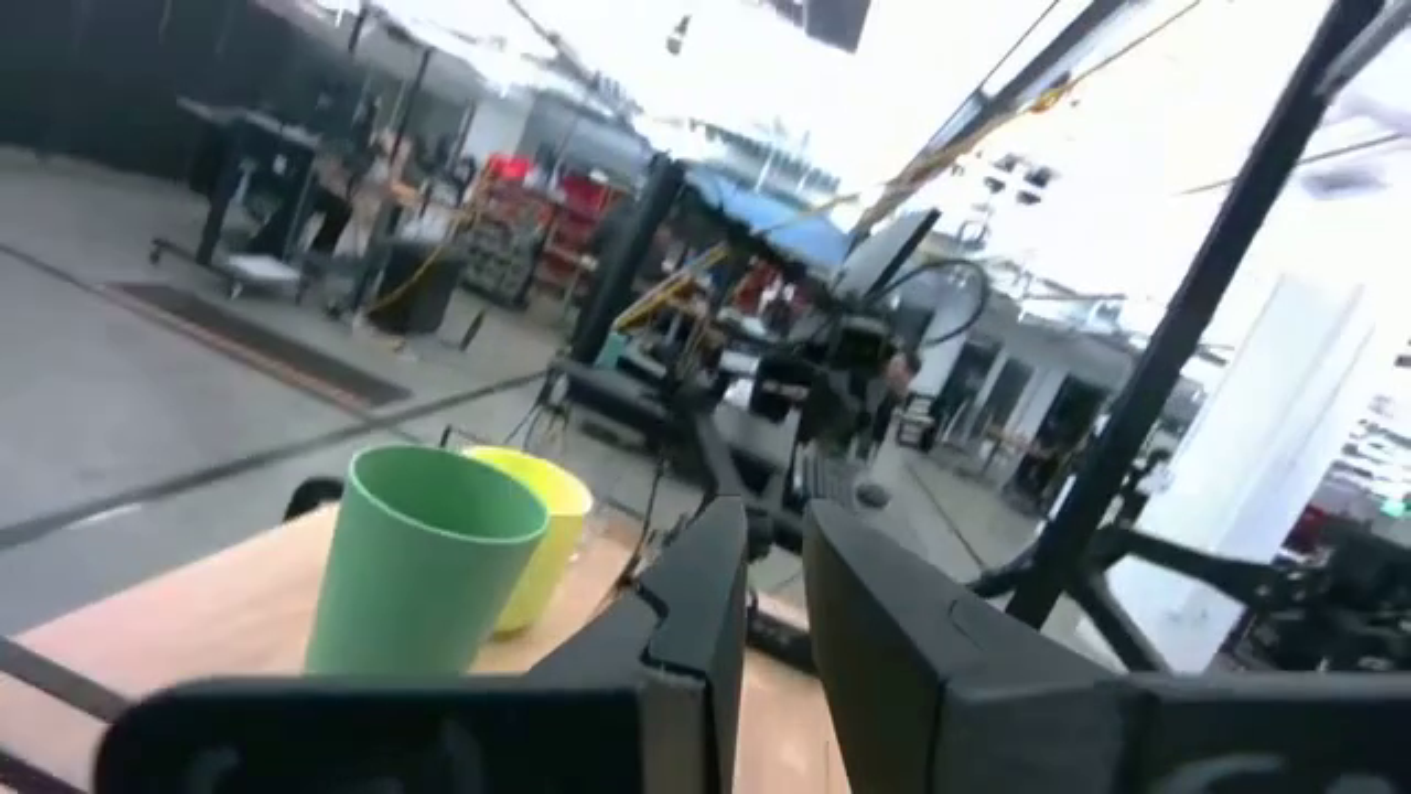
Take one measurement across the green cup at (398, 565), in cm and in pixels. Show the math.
True size ~ 7.1 cm
Edges: (332, 550), (510, 592)
Size in the image = sqrt((510 - 332)**2 + (592 - 550)**2) = 183 px
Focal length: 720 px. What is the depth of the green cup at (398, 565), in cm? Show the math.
Depth = focal length * true size / size in the image = 720 * 7.1 / 183 = 27.9 cm
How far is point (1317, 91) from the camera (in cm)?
69.1
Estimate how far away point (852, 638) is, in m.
0.080
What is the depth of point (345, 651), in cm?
28.8
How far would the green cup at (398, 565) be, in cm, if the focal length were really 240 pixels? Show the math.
Depth = focal length * true size / size in the image = 240 * 7.1 / 183 = 9.3 cm
